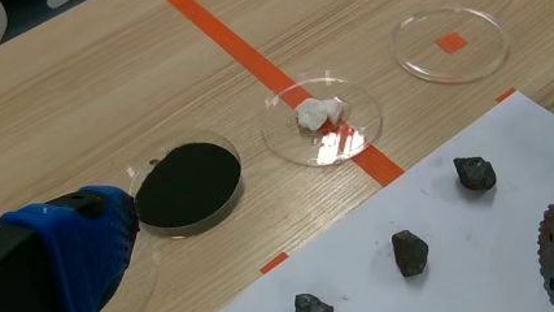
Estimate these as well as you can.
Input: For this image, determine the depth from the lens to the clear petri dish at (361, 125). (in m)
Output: 0.382 meters
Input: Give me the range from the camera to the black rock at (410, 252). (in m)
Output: 0.298 meters
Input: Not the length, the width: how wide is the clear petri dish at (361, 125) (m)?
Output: 0.089 meters
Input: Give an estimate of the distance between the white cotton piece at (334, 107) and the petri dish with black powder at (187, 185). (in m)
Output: 0.122 meters
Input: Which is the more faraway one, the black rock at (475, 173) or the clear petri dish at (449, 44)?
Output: the clear petri dish
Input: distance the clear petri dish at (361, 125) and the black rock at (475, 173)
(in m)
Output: 0.095 meters
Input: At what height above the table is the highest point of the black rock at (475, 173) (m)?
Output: 0.018 meters
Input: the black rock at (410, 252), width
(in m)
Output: 0.019 meters
